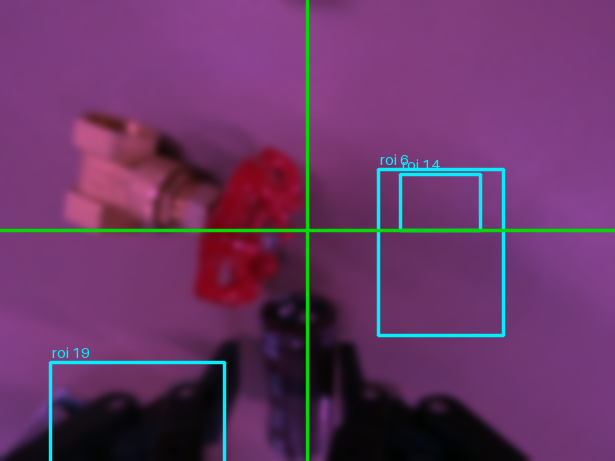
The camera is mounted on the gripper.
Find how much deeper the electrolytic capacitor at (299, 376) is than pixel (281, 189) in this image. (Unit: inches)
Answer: The electrolytic capacitor at (299, 376) is 0.8in farther back.
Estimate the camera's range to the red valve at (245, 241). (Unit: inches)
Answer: The depth is 3.8in.
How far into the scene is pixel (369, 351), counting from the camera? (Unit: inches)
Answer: Depth: 6.5in.
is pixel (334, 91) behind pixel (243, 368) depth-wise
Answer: no
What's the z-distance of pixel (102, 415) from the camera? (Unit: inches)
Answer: Approximately 4.1in.
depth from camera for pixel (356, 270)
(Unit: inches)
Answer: 5.9in or so.
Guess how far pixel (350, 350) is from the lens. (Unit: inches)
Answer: 5.9in or so.
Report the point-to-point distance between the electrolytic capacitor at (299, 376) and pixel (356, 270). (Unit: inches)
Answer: Somewhere around 1.8in.
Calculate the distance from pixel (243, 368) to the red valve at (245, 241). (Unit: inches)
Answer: Just about 3.6in.
